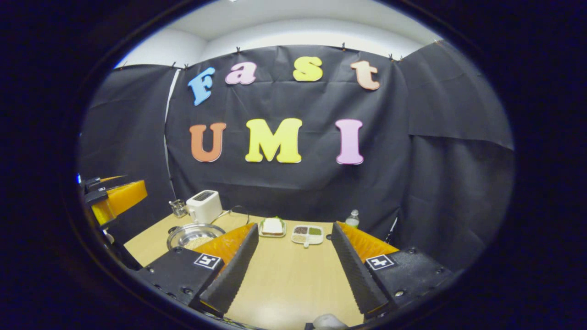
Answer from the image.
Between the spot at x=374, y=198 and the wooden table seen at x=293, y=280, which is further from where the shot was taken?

The spot at x=374, y=198

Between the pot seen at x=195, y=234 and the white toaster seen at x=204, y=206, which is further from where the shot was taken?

The white toaster

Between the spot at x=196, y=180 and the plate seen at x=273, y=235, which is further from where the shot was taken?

The spot at x=196, y=180

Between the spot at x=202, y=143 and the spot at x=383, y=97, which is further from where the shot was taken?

The spot at x=202, y=143

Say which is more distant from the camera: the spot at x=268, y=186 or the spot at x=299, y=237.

The spot at x=268, y=186

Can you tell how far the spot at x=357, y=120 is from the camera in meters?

Approximately 0.797 metres

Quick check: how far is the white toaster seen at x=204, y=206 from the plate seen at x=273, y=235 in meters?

Approximately 0.407 metres

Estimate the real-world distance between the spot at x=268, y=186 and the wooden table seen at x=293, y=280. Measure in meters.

Approximately 0.655 metres

